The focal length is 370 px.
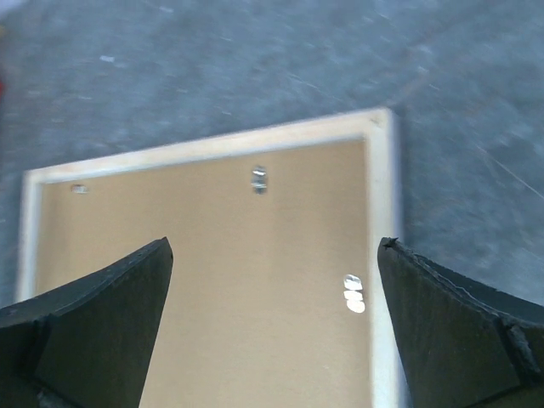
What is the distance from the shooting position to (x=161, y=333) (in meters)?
0.34

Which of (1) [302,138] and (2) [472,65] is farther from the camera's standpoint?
(1) [302,138]

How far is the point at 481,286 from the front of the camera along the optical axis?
0.09 metres

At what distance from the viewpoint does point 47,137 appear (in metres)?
0.48

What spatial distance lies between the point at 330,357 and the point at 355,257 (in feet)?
0.24

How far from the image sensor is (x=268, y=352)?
0.28 metres

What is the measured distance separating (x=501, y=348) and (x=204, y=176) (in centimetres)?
28.7

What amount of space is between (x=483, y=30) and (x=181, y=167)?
0.26m

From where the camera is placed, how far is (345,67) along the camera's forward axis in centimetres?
27.0

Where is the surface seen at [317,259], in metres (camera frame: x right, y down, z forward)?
(0.033, 0.040, 0.267)

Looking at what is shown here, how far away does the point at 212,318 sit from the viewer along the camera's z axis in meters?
0.31

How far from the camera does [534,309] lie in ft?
0.25

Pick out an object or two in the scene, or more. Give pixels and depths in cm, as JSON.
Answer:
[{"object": "backing board", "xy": [217, 237], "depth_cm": 31.6}]

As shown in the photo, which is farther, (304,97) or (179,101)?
(179,101)

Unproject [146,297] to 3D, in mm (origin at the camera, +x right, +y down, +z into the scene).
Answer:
(-41, 30, 120)

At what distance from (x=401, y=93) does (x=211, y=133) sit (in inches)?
6.54

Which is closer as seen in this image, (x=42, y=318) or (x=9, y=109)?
(x=42, y=318)

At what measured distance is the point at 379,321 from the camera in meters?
0.24
